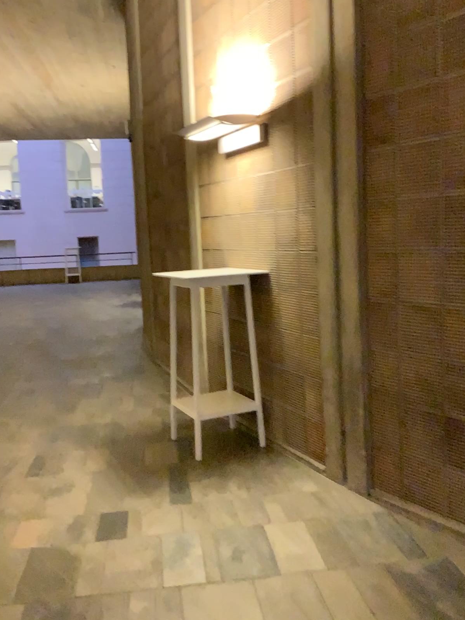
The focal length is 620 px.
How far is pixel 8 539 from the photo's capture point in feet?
9.85

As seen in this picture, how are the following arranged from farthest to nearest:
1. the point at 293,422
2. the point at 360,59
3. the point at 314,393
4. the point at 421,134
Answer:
the point at 293,422, the point at 314,393, the point at 360,59, the point at 421,134

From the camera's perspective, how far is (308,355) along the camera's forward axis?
144 inches

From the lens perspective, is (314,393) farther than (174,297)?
No

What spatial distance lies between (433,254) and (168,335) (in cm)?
207

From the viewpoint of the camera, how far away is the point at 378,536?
2.91 m

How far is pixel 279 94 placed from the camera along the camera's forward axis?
360 cm

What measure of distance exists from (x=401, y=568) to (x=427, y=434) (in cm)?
64

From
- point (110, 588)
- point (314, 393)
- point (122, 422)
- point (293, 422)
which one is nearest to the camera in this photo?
point (110, 588)

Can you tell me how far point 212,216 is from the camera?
4759mm

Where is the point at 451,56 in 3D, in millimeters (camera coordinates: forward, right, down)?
(2626, 938, -1089)

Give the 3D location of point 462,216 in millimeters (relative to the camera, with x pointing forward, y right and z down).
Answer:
(2679, 995, -406)

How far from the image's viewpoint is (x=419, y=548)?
279 cm

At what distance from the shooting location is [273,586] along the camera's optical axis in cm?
255

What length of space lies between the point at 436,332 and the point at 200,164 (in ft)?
8.73

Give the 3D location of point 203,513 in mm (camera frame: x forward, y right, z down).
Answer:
(3203, -147, 1030)

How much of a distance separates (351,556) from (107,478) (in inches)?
61.3

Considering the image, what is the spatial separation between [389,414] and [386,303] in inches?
22.2

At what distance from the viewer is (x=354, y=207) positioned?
3.20 metres

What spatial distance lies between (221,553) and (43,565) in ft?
2.56

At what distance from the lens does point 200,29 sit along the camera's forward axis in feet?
15.1

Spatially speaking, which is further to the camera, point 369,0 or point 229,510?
point 229,510
